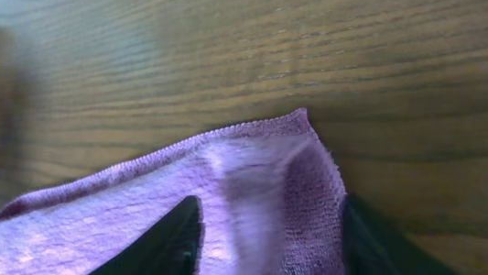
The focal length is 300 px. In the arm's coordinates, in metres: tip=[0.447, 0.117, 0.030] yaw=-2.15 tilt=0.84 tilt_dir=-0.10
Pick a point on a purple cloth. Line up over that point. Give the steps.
Purple cloth: pixel (256, 168)
Going straight down, the gripper lands at: (303, 213)
Gap right in the picture ≈ -0.019 m
Gap up in the picture ≈ 0.018 m
Picture right, in the arm's axes = (cos(yaw), sin(yaw)) = (cos(-2.15), sin(-2.15)) = (-0.547, -0.837)
Picture up, in the arm's axes = (-sin(yaw), cos(yaw)) = (0.837, -0.547)
Move = gap right × picture right + gap up × picture up = -0.019 × (-0.547, -0.837) + 0.018 × (0.837, -0.547) = (0.025, 0.006) m
Goal = tip + move = (0.447, 0.117) + (0.025, 0.006) = (0.472, 0.123) m
Distance to move = √(0.025² + 0.006²) = 0.026 m
Lined up before moving (within 0.02 m)? 0.026 ≥ 0.02, so no
